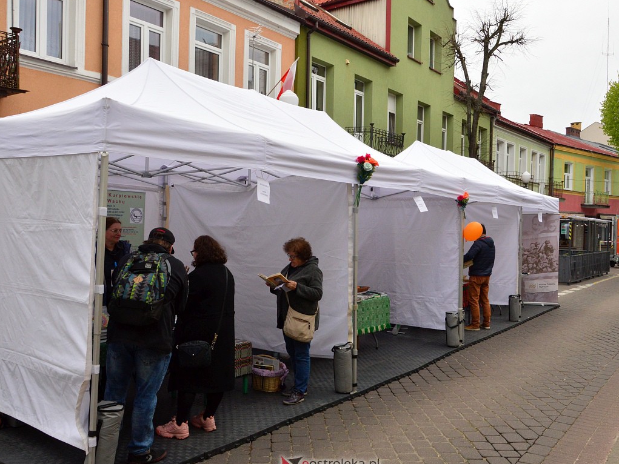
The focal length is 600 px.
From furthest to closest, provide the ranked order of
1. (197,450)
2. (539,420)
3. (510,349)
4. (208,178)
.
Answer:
(510,349)
(208,178)
(539,420)
(197,450)

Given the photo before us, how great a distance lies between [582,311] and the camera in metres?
13.3

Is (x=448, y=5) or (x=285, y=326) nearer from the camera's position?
(x=285, y=326)

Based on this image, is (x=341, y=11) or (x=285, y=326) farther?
(x=341, y=11)

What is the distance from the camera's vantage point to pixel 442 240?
9.33 m

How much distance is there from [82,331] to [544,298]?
1187 centimetres

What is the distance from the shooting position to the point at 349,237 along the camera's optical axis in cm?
667

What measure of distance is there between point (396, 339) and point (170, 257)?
18.6 ft

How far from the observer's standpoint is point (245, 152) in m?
5.17

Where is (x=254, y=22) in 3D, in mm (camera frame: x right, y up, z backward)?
(-1299, 5014, -14474)

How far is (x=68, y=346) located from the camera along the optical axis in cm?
434

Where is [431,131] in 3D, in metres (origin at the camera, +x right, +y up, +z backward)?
(4.58, 3.75, -22.45)

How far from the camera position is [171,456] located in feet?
15.2

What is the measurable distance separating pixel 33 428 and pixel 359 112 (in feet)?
50.0

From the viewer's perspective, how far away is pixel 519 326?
1115 centimetres

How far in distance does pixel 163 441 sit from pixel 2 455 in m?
1.17

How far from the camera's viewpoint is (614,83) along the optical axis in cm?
3932

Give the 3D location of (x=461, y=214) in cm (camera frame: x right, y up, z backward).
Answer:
(229, 26, -901)

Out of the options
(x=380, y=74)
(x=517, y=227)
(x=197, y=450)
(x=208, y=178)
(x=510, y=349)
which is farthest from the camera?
(x=380, y=74)

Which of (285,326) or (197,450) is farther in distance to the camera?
(285,326)

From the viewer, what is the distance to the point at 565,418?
19.5 feet

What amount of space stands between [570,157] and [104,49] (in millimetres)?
34499

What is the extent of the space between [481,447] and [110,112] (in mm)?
3985
